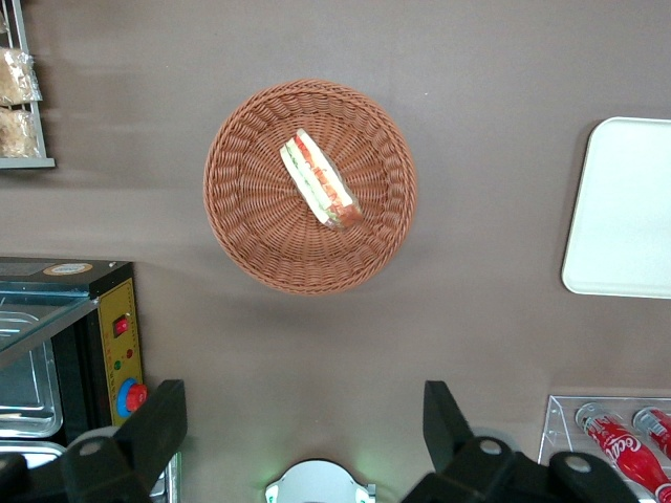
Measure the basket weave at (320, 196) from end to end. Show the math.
Real size ≈ 28.9 cm
Opposite edges: (235, 111), (386, 263)
Apparent size = √((386 − 235)² + (263 − 111)²) = 214 px
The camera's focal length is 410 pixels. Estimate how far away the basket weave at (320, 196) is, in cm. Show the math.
Depth = focal length × real size ÷ apparent size = 410 × 28.9 ÷ 214 = 55.4 cm
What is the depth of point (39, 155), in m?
0.587
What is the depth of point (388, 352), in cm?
67.6
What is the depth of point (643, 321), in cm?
65.5
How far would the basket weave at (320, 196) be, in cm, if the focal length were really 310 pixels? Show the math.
Depth = focal length × real size ÷ apparent size = 310 × 28.9 ÷ 214 = 41.9 cm
